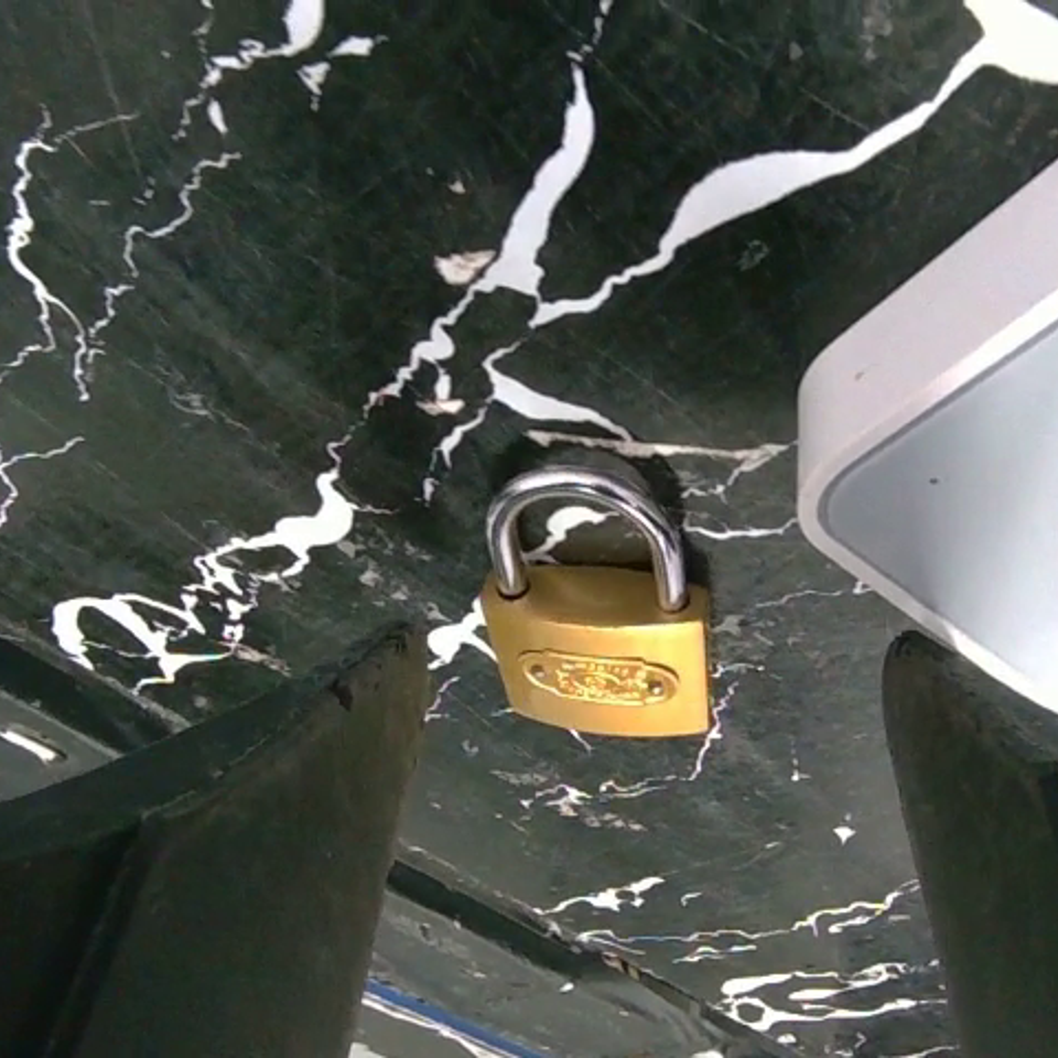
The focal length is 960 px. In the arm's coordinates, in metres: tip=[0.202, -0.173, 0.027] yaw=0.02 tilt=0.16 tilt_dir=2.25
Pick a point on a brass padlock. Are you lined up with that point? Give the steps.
Brass padlock: pixel (594, 629)
Where the gripper would land: (650, 639)
Error right in the image ≈ -0.009 m
Error up in the image ≈ 0.001 m
Image right, in the arm's axes = (cos(yaw), sin(yaw)) = (cos(0.02), sin(0.02)) = (1.000, 0.020)
Image up, in the arm's axes = (-sin(yaw), cos(yaw)) = (-0.020, 1.000)
Move = error right × image right + error up × image up = -0.009 × (1.000, 0.020) + 0.001 × (-0.020, 1.000) = (-0.009, 0.001) m
Target = tip + move = (0.202, -0.173) + (-0.009, 0.001) = (0.193, -0.172) m
Distance to move = √((-0.009)² + 0.001²) = 0.009 m
Lined up (within 0.02 m)? 0.009 < 0.02, so yes
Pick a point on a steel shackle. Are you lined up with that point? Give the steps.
Steel shackle: pixel (554, 483)
Where the gripper would land: (650, 639)
Error right in the image ≈ -0.016 m
Error up in the image ≈ 0.024 m
Image right, in the arm's axes = (cos(yaw), sin(yaw)) = (cos(0.02), sin(0.02)) = (1.000, 0.020)
Image up, in the arm's axes = (-sin(yaw), cos(yaw)) = (-0.020, 1.000)
Move = error right × image right + error up × image up = -0.016 × (1.000, 0.020) + 0.024 × (-0.020, 1.000) = (-0.016, 0.024) m
Target = tip + move = (0.202, -0.173) + (-0.016, 0.024) = (0.186, -0.149) m
Distance to move = √((-0.016)² + 0.024²) = 0.029 m
Lined up (within 0.02 m)? 0.029 ≥ 0.02, so no
